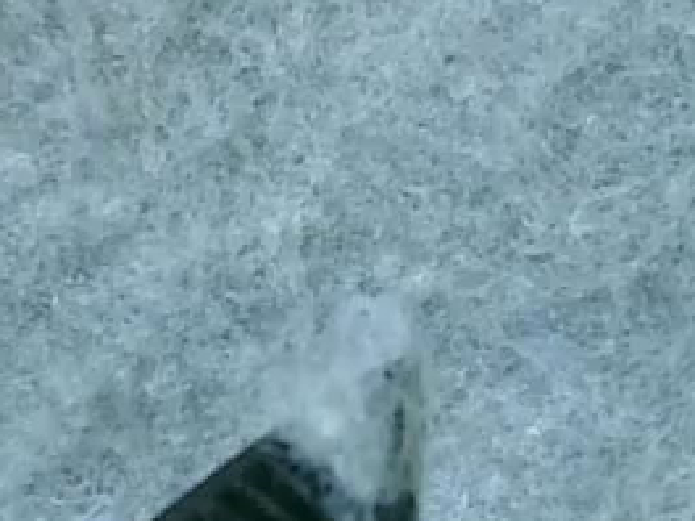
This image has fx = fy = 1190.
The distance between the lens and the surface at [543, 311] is 5.9 in.
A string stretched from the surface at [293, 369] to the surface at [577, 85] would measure 2.1 in.
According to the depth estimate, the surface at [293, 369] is 6.3 in from the camera.
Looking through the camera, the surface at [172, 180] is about 6.1 in away.
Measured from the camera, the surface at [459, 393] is 6.1 in away.
